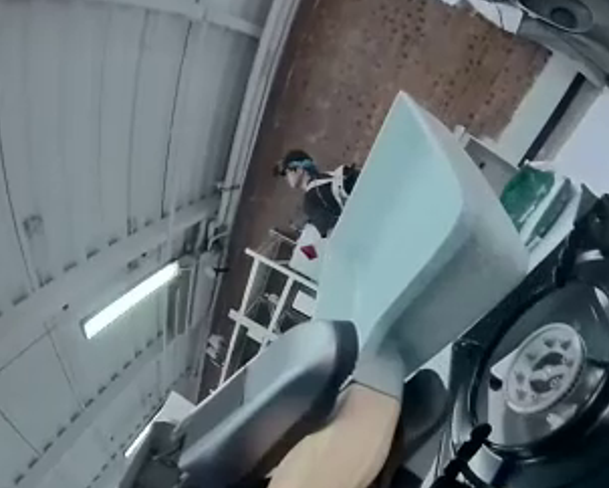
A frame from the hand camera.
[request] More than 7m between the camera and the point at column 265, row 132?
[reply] No.
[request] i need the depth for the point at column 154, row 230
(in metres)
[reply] 3.00
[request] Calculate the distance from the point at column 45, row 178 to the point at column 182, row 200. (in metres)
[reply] 1.76
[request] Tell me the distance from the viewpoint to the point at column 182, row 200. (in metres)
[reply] 3.45
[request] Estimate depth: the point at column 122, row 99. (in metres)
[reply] 2.11
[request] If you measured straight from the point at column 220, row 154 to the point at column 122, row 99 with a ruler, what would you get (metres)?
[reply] 1.71
